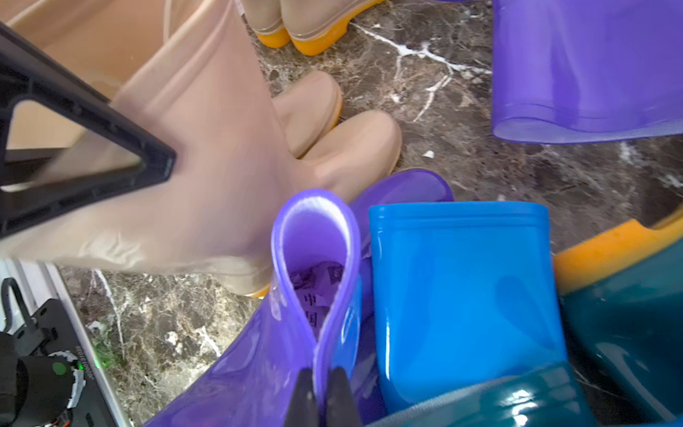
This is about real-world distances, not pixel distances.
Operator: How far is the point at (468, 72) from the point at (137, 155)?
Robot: ~389 mm.
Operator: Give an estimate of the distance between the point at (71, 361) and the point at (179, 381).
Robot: ~131 mm.
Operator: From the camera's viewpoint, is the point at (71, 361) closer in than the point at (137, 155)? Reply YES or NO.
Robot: NO.
